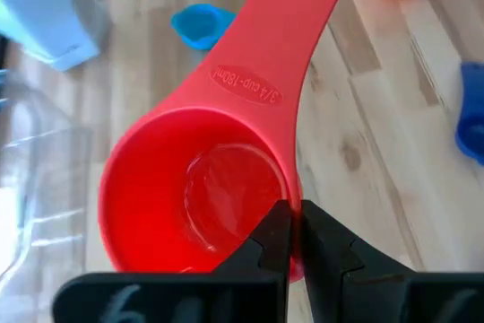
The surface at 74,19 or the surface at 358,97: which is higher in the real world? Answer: the surface at 74,19
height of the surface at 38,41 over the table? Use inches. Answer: 2 inches
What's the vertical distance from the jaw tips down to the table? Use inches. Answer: 8 inches
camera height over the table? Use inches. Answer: 12 inches
